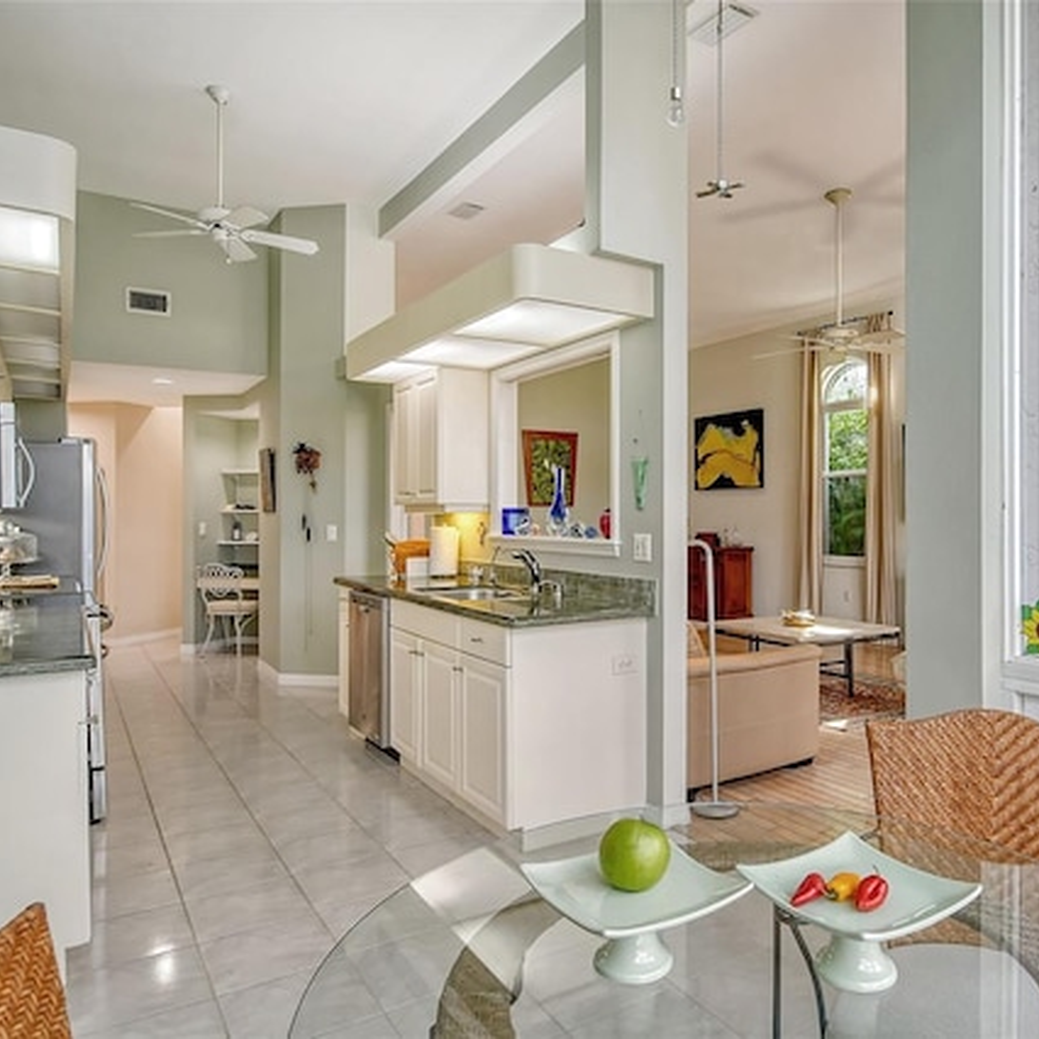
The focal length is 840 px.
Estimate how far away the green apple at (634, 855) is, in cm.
126.5
